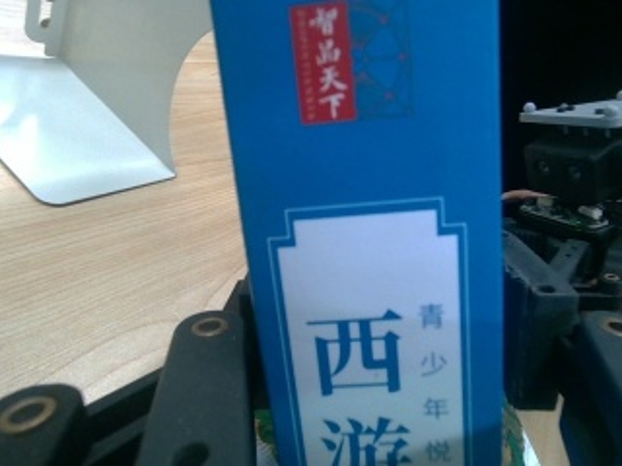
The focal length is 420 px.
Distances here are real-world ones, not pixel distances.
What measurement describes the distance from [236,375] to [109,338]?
0.159 meters

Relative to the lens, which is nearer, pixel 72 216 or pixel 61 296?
pixel 61 296

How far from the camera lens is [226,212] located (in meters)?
0.297

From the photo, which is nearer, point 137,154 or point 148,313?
point 148,313

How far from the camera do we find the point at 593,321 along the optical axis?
0.067m

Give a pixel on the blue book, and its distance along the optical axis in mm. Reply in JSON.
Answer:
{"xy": [368, 233], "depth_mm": 60}

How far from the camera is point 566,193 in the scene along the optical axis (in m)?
0.218

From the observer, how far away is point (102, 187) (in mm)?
256

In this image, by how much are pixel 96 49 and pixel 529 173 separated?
11.59 inches

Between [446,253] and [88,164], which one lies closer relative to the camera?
[446,253]

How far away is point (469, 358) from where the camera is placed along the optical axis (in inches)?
2.50

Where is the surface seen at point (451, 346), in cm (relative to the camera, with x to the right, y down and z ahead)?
(2.2, 1.8, 6.3)

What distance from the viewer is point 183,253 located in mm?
253

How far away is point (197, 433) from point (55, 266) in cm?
19.1

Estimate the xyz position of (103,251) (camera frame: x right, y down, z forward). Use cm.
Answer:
(-10.7, 1.0, 22.8)

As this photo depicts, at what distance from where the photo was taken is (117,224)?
0.245 meters

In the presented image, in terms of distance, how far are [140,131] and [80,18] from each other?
8.6cm

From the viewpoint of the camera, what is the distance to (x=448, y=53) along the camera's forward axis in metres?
0.052
